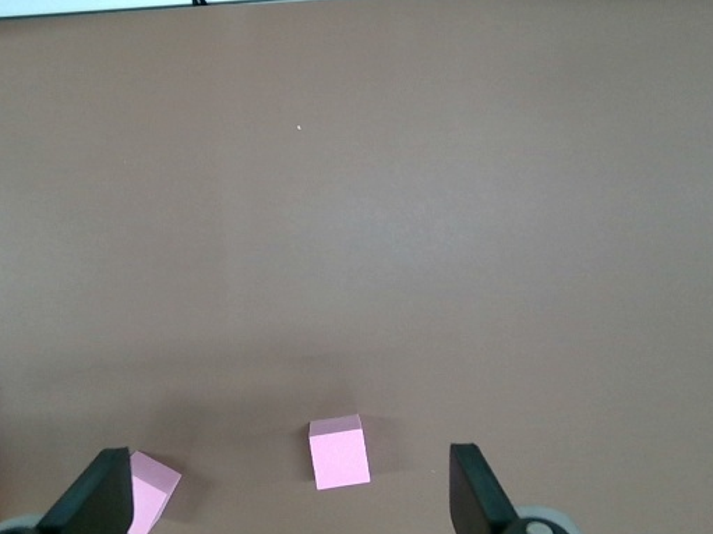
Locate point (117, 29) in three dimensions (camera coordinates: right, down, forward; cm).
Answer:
(-30.1, -30.0, 65.8)

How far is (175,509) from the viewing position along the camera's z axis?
651 mm

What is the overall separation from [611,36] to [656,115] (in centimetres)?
11.2

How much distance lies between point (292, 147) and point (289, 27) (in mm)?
152

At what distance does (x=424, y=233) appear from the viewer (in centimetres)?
66.9

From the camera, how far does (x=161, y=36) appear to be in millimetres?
659

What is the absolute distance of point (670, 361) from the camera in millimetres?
679

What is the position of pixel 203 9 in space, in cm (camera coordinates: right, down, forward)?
(-19.3, -32.5, 66.2)

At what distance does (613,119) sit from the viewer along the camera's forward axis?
2.233 ft

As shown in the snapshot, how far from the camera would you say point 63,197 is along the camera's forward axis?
0.65 m

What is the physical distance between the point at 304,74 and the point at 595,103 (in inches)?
14.26

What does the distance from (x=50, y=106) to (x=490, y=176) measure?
1.826 feet

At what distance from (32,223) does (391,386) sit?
489 mm

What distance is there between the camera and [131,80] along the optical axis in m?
0.66

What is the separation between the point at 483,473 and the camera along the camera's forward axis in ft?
0.43

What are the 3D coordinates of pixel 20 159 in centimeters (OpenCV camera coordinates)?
(-42.2, -13.5, 64.9)

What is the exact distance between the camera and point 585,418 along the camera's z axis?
2.211 ft

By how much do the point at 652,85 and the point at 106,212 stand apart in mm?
696
